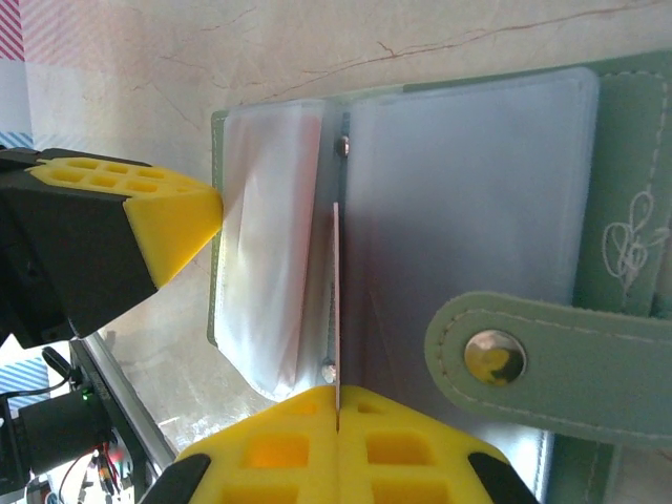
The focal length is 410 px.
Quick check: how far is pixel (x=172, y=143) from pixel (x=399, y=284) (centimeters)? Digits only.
16.2

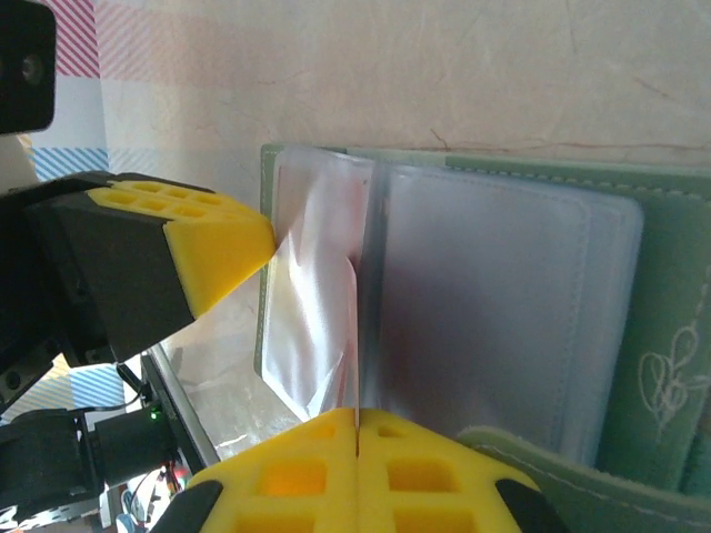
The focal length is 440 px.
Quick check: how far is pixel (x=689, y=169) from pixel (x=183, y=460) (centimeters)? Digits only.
42.7

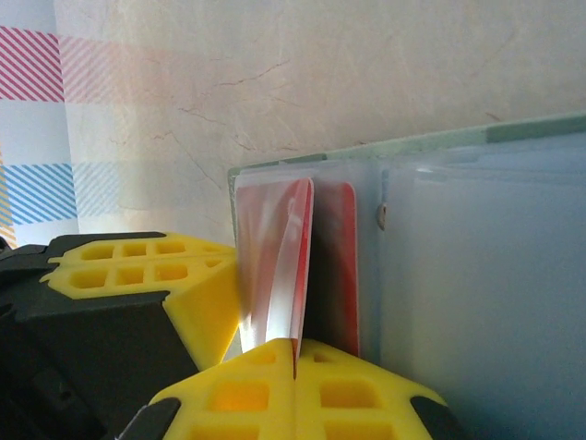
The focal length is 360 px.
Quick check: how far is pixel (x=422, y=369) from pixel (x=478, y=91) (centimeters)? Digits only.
5.8

